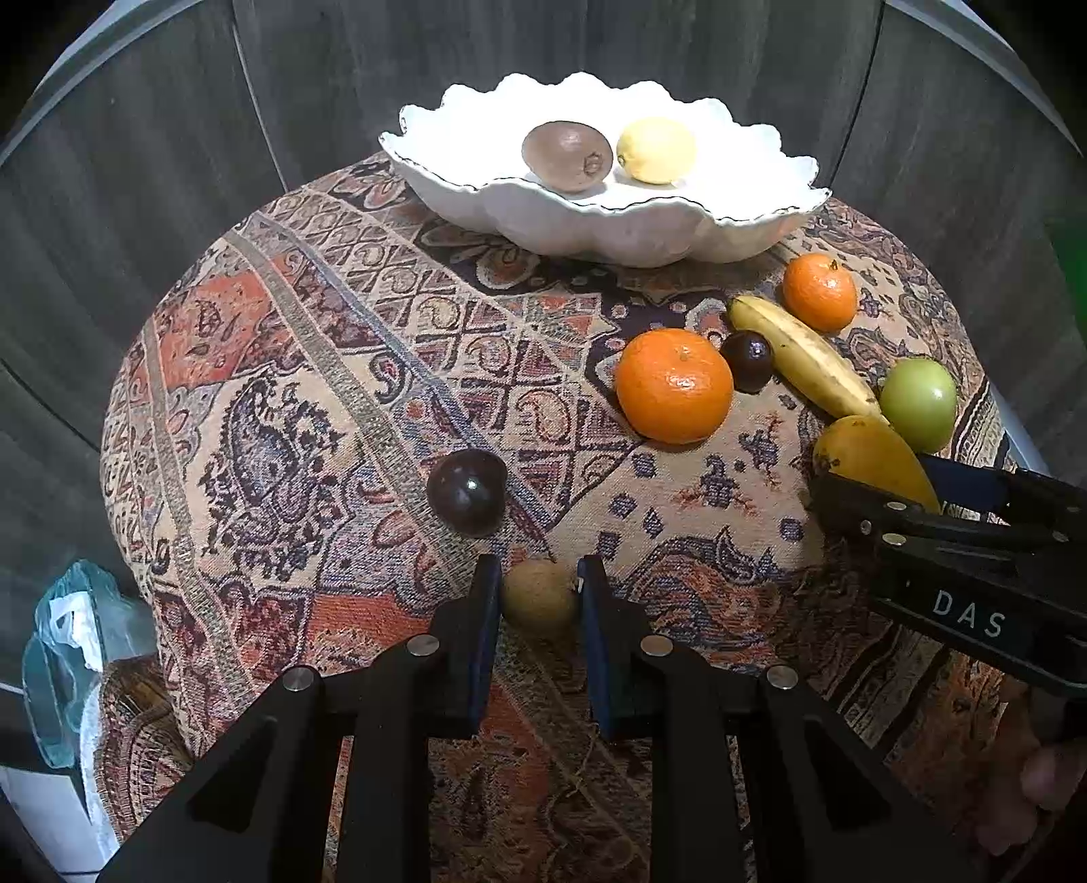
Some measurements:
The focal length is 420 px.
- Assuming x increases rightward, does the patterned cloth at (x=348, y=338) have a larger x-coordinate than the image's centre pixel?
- No.
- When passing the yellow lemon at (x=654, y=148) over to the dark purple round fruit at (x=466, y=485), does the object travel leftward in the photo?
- Yes.
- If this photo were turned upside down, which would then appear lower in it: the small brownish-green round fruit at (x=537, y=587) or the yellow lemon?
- The yellow lemon.
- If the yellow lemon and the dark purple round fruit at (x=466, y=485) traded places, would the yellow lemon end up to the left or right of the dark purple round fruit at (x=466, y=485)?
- Left.
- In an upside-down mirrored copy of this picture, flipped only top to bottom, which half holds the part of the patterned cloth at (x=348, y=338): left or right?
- Left.
